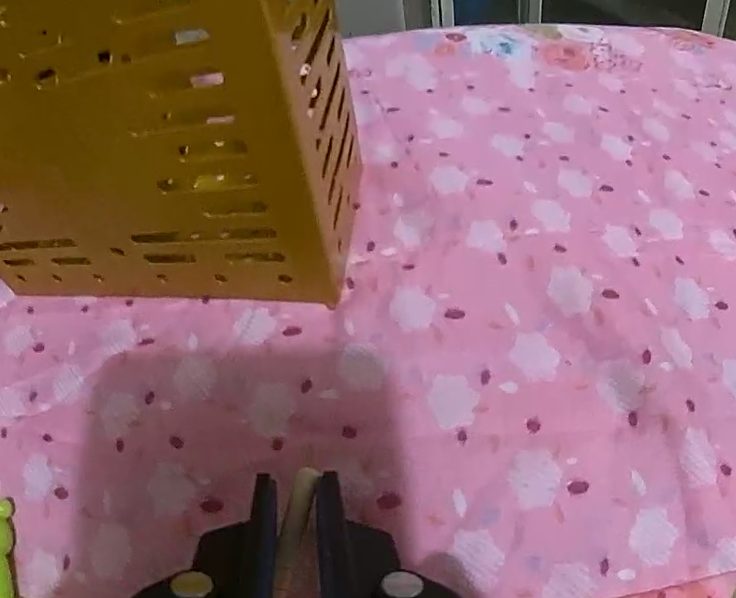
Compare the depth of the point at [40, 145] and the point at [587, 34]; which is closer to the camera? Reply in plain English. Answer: Weighing the point at [40, 145] against the point at [587, 34] for camera distance, the nearer is the point at [40, 145].
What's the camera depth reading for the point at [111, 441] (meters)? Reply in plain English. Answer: The point at [111, 441] has a depth from the camera of 0.141 m.
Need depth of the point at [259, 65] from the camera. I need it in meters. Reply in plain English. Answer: Seen from the camera, the point at [259, 65] lies at a depth of 0.100 m.
